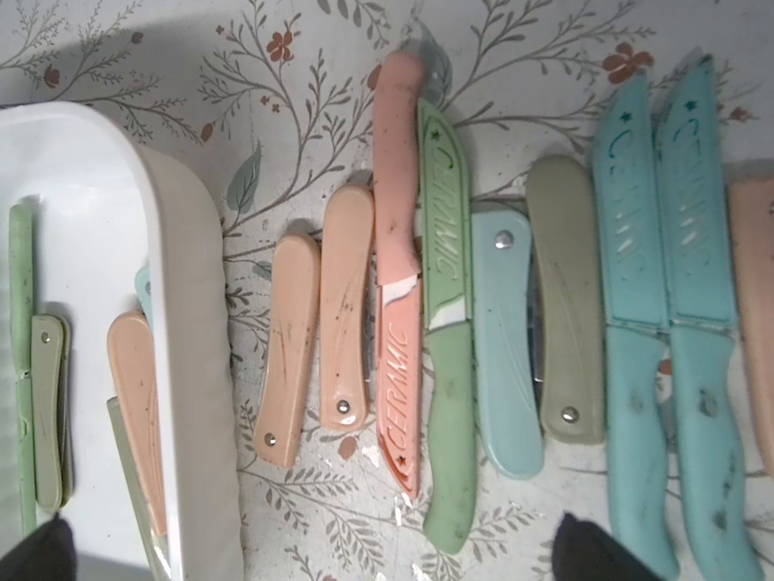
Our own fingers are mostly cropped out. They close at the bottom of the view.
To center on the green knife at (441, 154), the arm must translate right.
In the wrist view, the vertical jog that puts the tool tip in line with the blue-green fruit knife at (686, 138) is 0.05 metres up.
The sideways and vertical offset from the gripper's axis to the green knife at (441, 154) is 0.05 metres to the right and 0.04 metres up.
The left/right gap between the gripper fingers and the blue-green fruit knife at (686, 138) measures 0.12 metres to the right.
